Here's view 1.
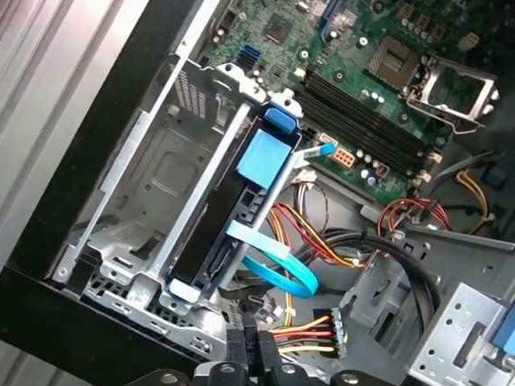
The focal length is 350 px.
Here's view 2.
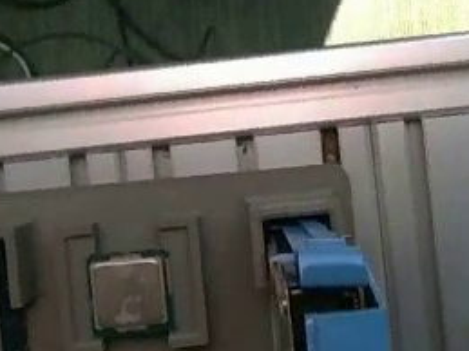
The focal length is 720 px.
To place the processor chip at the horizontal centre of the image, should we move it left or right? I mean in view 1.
left
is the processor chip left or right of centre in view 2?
left
